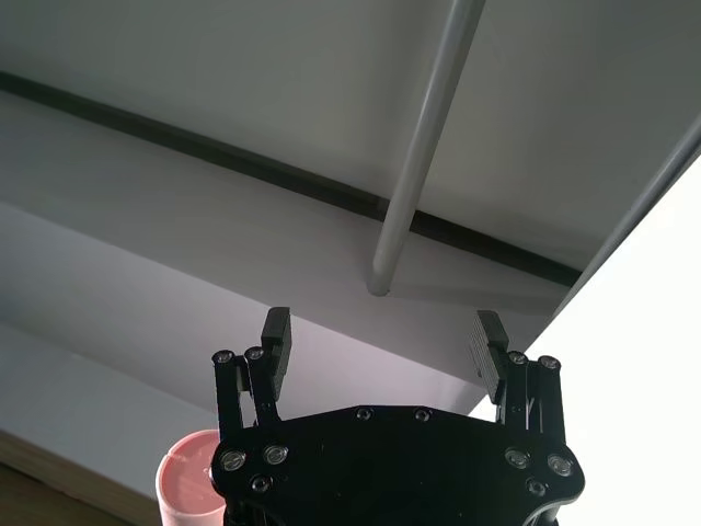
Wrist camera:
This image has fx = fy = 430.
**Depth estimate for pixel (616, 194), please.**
Roughly 33 in.

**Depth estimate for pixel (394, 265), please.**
Roughly 33 in.

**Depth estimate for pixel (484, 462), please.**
Roughly 4 in.

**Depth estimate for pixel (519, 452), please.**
Roughly 4 in.

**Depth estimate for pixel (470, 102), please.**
Roughly 32 in.

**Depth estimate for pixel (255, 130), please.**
Roughly 40 in.

